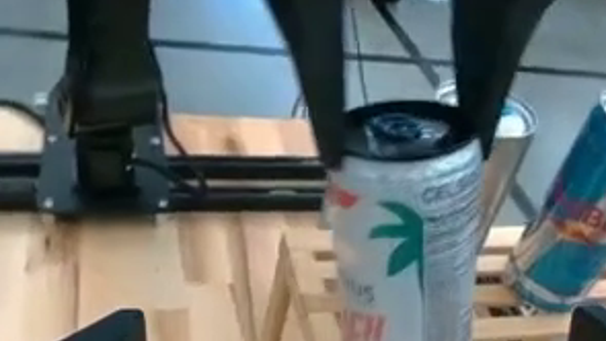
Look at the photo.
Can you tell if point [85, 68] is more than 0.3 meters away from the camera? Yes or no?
yes
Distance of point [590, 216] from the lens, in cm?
about 36.9 centimeters
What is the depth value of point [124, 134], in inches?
about 24.8 inches
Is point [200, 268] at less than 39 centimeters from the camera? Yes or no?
no
